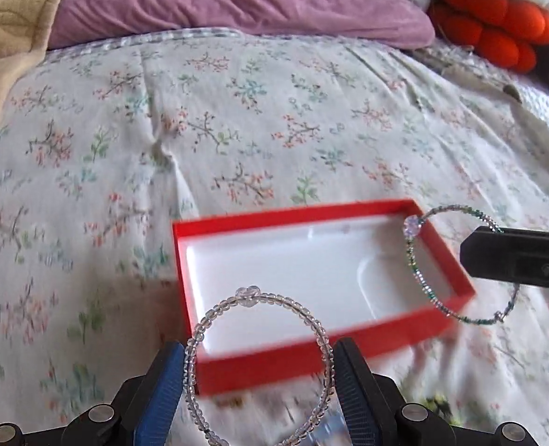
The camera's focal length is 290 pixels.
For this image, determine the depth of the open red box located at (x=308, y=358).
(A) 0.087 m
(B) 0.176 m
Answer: (B)
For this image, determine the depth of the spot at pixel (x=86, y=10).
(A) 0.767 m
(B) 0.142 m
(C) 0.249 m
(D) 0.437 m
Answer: (D)
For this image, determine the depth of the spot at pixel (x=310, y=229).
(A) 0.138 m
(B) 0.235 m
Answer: (B)
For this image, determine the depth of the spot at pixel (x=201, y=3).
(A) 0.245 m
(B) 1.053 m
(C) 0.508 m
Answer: (C)
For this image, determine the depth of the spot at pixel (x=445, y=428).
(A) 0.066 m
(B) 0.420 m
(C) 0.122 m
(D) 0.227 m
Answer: (A)
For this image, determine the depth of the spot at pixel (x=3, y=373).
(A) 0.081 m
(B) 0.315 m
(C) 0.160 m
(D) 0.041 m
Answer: (C)
